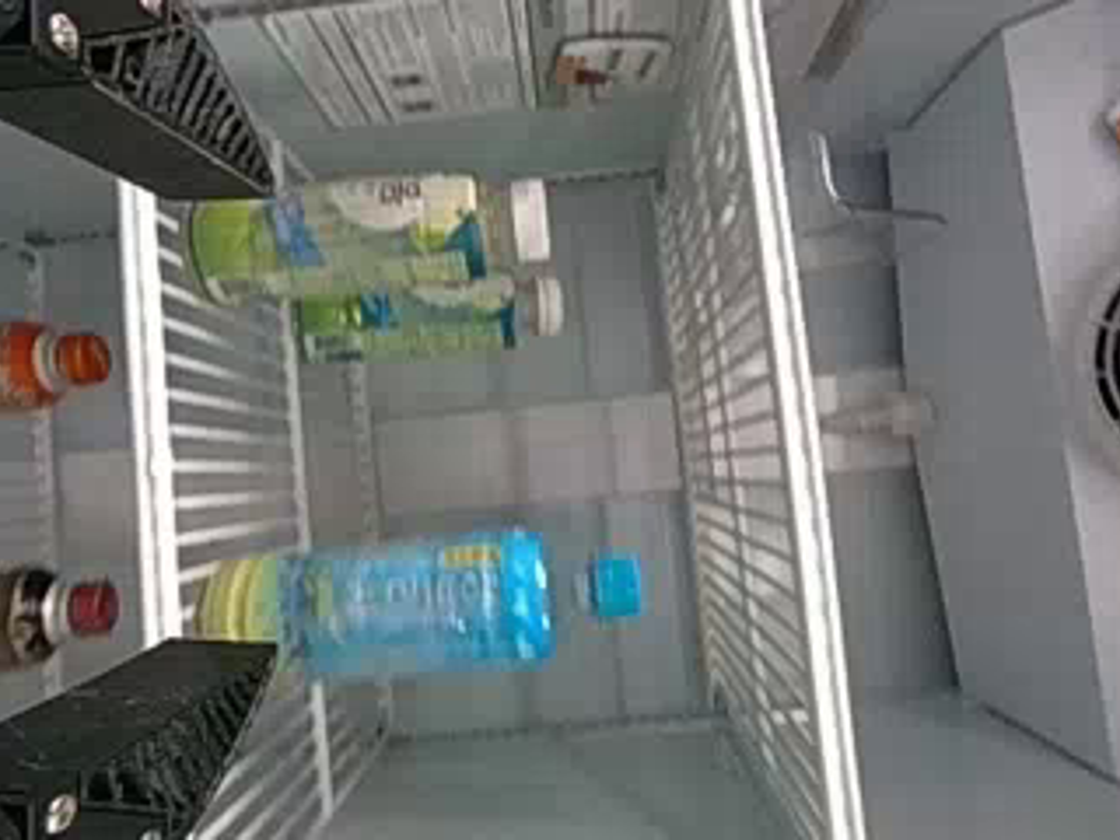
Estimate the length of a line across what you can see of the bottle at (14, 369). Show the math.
Physical size ~ 6.0 cm
Opposite edges: (11, 325), (18, 412)
Apparent size = sqrt((18 - 11)**2 + (412 - 325)**2) = 87 px
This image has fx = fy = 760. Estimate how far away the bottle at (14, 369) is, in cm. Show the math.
Distance from the camera = focal length * physical size / apparent size = 760 * 6.0 / 87 = 52.4 cm
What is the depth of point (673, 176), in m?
0.583
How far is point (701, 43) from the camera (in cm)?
44.2
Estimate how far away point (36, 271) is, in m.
0.680
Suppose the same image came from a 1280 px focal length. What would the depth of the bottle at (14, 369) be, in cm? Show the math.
Distance from the camera = focal length * physical size / apparent size = 1280 * 6.0 / 87 = 88.3 cm
